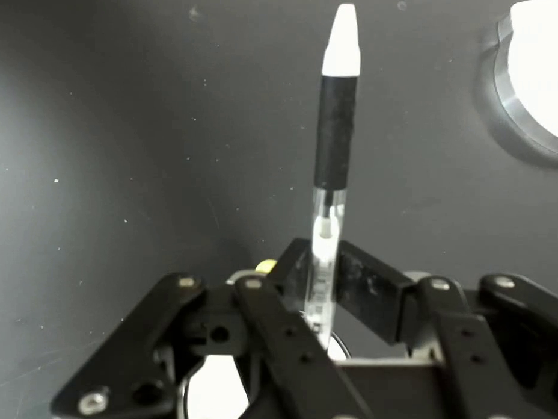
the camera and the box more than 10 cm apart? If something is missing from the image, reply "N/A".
N/A
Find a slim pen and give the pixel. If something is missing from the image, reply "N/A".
335,133
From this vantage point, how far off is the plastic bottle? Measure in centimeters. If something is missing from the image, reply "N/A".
N/A
